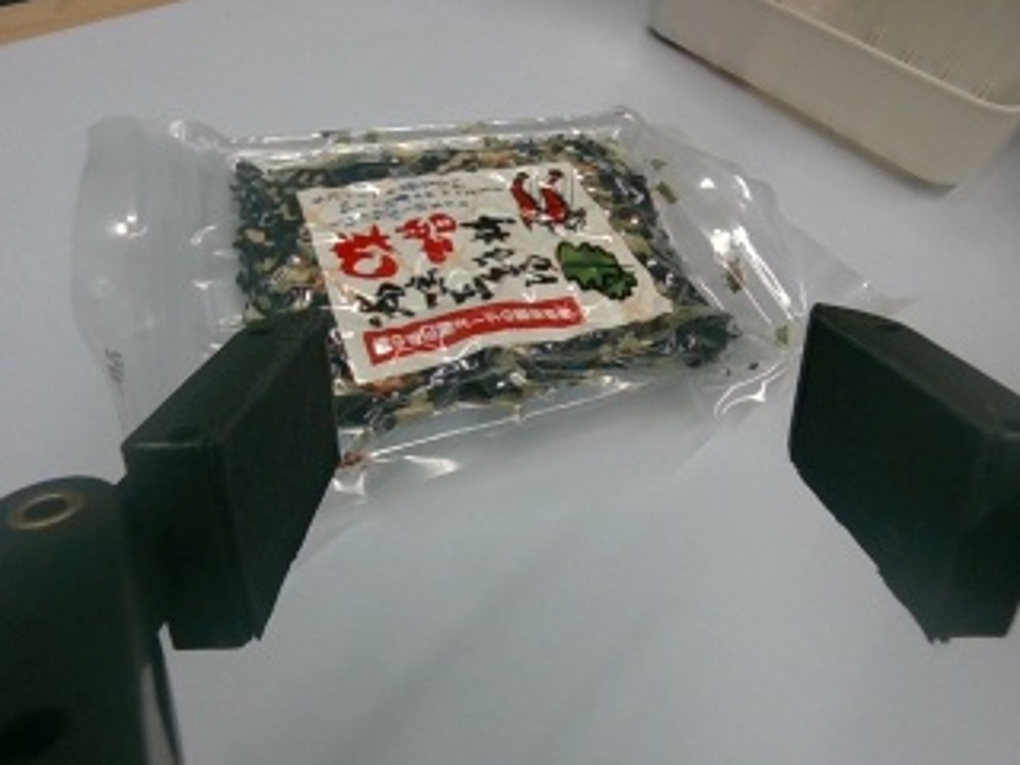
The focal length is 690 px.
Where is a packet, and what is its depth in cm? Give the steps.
Position in the image: (543, 262)
Endpoints: (74, 309), (865, 294)
Span in pixels = √((865 - 74)² + (309 - 294)²) = 791 px
Physical span ≈ 30.9 cm
Depth = focal length × physical span / span in pixels = 690 × 30.9 / 791 = 27.0 cm
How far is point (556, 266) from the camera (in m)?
0.27
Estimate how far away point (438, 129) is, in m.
0.32
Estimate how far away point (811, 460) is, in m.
0.10
